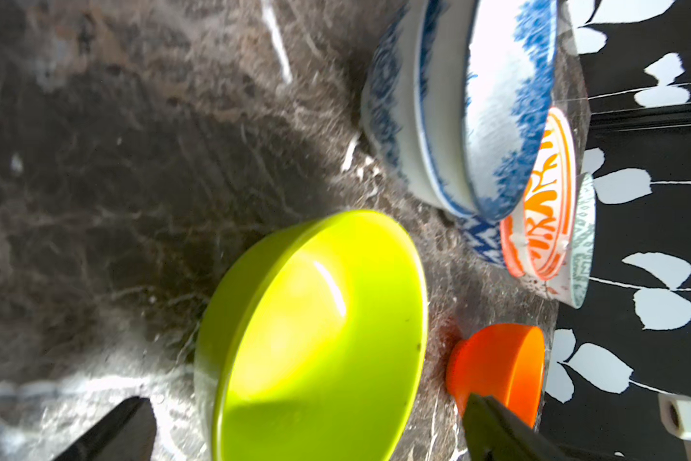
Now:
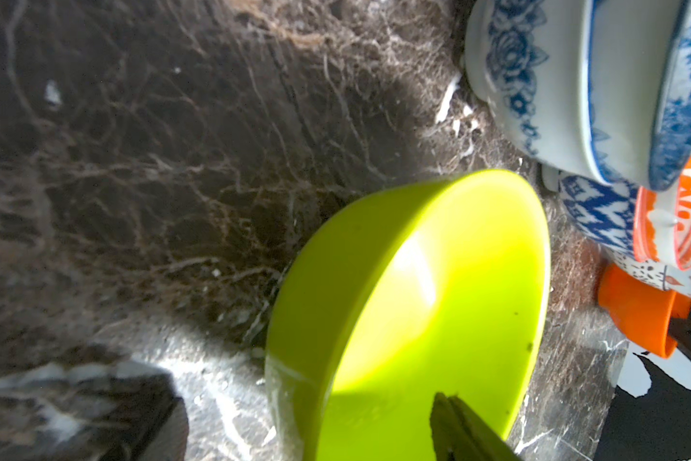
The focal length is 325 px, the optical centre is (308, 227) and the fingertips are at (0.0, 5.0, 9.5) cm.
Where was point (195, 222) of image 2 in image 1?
[133, 258]
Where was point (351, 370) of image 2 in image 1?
[273, 379]
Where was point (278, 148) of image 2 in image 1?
[205, 196]
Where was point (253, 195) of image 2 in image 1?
[184, 234]
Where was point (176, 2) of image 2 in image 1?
[118, 93]
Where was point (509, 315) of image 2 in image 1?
[402, 322]
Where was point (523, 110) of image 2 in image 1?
[395, 163]
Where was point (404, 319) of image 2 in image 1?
[322, 332]
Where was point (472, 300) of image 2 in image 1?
[373, 311]
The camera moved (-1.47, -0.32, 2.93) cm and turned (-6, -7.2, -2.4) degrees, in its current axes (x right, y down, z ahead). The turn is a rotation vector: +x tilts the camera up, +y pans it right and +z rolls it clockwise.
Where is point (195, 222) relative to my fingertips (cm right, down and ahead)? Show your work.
Same point in image 1: (133, 258)
Lens distortion: small
Without the rotation = (133, 258) rotated by (6, 7.2, 2.4) degrees = (183, 217)
Shift in x = 183 - 195 = -12 px
Pixels from centre = 183 - 308 = -125 px
Depth = (focal length · move right - pixels from centre · move ahead) / shift = (325 · (-1.47) - (-125) · 2.93) / (-12) = (-477.75 - (-366.25)) / (-12) = -111.5 / (-12) = 9.3 cm
Right of the camera = (x - centre x) · depth / focal length = (195 - 308) · 9.3 / 325 = -3.2 cm
Down from the camera = (y - centre y) · depth / focal length = (222 - 227) · 9.3 / 325 = -0.1 cm
From the fingertips = (right, down, depth) - fingertips = (-3.2, -0.1, 9.3) - (0.0, 5.0, 9.5) = (-3.2, -5.1, -0.2) cm
Between the fingers? no
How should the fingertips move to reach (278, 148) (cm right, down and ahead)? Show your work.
Same point in image 1: (205, 196)
Lens distortion: small
Without the rotation = (205, 196) rotated by (6, 7.2, 2.4) degrees = (249, 159)
Shift in x = 249 - 278 = -29 px
Pixels from centre = 249 - 308 = -59 px
Depth = (focal length · move right - pixels from centre · move ahead) / shift = (325 · (-1.47) - (-59) · 2.93) / (-29) = (-477.75 - (-172.87)) / (-29) = -304.88 / (-29) = 10.5 cm
Right of the camera ≈ -1.0 cm
Down from the camera ≈ -2.4 cm
From the fingertips = (right, down, depth) - fingertips = (-1.0, -2.4, 10.5) - (0.0, 5.0, 9.5) = (-1.0, -7.4, 1.0) cm
Between the fingers? no
